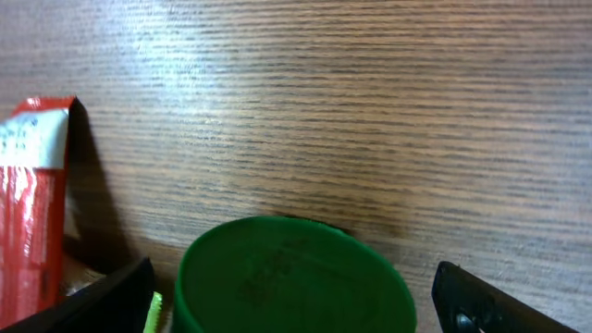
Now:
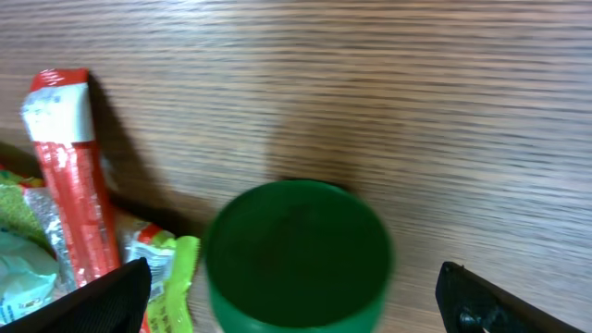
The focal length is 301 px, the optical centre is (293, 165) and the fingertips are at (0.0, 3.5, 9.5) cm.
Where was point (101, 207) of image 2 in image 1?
[50, 248]
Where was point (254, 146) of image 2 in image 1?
[238, 180]
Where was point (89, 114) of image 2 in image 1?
[64, 140]
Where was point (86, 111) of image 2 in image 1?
[61, 136]
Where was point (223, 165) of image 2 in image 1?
[202, 203]
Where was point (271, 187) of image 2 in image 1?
[259, 220]
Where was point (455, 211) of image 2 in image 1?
[459, 255]
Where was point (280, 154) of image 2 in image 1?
[266, 189]
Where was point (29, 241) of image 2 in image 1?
out of view
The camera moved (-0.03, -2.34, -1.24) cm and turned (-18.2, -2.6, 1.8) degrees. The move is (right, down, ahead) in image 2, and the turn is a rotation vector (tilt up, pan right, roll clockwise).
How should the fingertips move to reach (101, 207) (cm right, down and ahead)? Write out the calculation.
In image 1: (50, 248)
Lens distortion: small
Corrected for the turn = (50, 248) rotated by (18.2, 2.6, -1.8) degrees = (81, 156)
Disparity in y = 156 - 207 = -51 px
Pixels from centre = 156 - 165 = -9 px
Depth = (focal length · move down - pixels from centre · move ahead) / disparity = (301 · (-2.34) - (-9) · (-1.24)) / (-51) = (-704.34 - 11.16) / (-51) = -715.5 / (-51) = 14.0 cm
Right of the camera = (x - centre x) · depth / focal length = (101 - 293) · 14.0 / 301 = -8.9 cm
Down from the camera = (y - centre y) · depth / focal length = (207 - 165) · 14.0 / 301 = 2.0 cm
Offset = (right, down, depth) - fingertips = (-8.9, 2.0, 14.0) - (0.0, 3.5, 9.5) = (-8.9, -1.5, 4.5) cm
Would closing now pinch that exact spot? no
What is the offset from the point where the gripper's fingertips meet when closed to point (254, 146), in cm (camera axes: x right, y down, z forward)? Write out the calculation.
In image 1: (238, 180)
Lens distortion: small
Corrected for the turn = (238, 180) rotated by (18.2, 2.6, -1.8) degrees = (249, 84)
Disparity in y = 84 - 146 = -62 px
Pixels from centre = 84 - 165 = -81 px
Depth = (focal length · move down - pixels from centre · move ahead) / disparity = (301 · (-2.34) - (-81) · (-1.24)) / (-62) = (-704.34 - 100.44) / (-62) = -804.78 / (-62) = 13.0 cm
Right of the camera = (x - centre x) · depth / focal length = (254 - 293) · 13.0 / 301 = -1.7 cm
Down from the camera = (y - centre y) · depth / focal length = (146 - 165) · 13.0 / 301 = -0.8 cm
Offset = (right, down, depth) - fingertips = (-1.7, -0.8, 13.0) - (0.0, 3.5, 9.5) = (-1.7, -4.3, 3.5) cm
Would closing now pinch that exact spot? no
